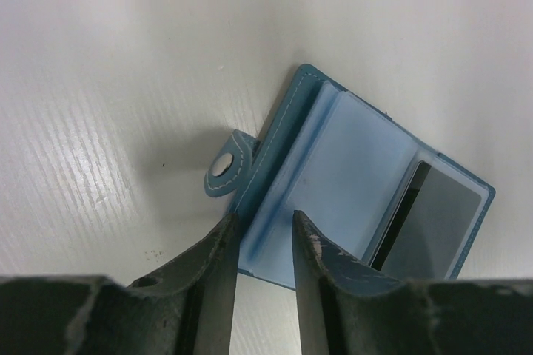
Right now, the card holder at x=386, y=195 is 0.071 meters from the gripper tips.
